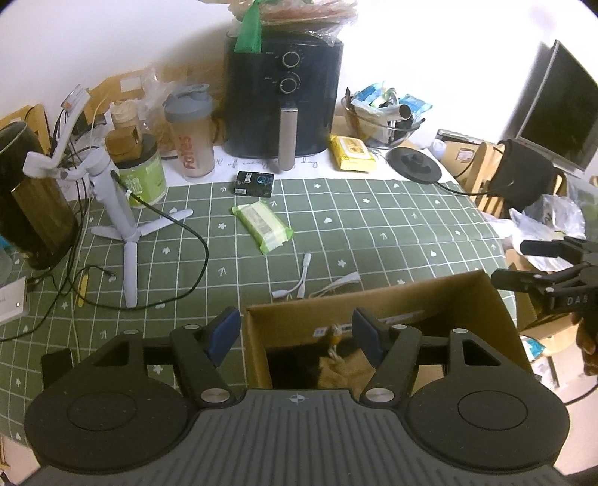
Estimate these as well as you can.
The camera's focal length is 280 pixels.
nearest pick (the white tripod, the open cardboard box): The open cardboard box
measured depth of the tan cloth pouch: 0.233 m
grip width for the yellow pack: 0.099 m
